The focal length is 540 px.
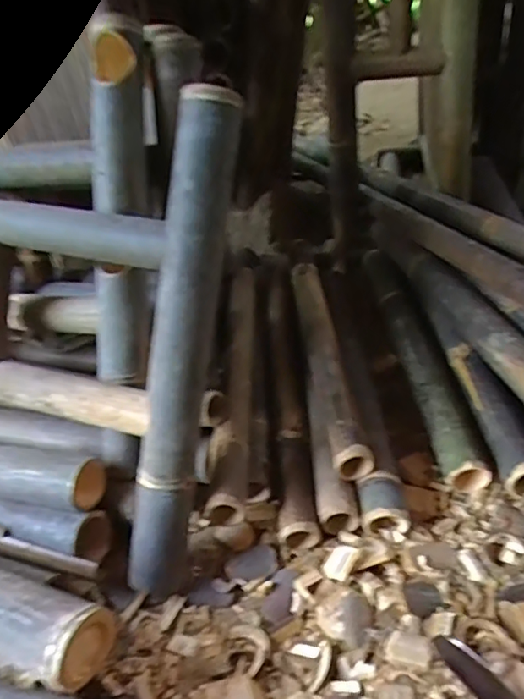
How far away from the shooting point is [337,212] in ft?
4.12

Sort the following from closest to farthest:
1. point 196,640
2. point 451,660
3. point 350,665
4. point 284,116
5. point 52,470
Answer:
1. point 451,660
2. point 350,665
3. point 196,640
4. point 52,470
5. point 284,116

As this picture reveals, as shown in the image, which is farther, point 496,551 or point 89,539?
point 89,539

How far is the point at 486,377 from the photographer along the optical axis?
0.85m

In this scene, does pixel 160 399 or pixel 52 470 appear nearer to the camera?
pixel 160 399

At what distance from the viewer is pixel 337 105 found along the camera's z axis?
108.7cm

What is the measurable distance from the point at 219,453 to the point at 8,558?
31.7cm

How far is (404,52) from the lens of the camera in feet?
3.24

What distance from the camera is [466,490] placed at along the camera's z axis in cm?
76.8

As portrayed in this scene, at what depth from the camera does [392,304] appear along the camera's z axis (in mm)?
1088

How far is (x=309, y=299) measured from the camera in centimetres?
106.0

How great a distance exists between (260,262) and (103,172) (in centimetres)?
65.3

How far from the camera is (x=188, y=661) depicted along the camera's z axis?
625 millimetres

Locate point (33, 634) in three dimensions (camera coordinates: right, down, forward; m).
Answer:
(-0.231, 0.287, 0.540)

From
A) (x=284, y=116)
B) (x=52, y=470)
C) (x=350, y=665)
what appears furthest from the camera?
(x=284, y=116)

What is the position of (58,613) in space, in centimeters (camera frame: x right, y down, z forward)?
(-20.7, 26.8, 54.6)

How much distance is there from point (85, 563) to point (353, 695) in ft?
1.20

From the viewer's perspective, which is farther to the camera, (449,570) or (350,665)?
(449,570)

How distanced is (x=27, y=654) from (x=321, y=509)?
382 millimetres

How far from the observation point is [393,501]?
729 millimetres

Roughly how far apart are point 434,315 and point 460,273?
86 mm

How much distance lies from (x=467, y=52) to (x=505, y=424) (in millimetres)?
679

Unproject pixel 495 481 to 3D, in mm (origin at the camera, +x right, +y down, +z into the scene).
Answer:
(336, 189, 769)
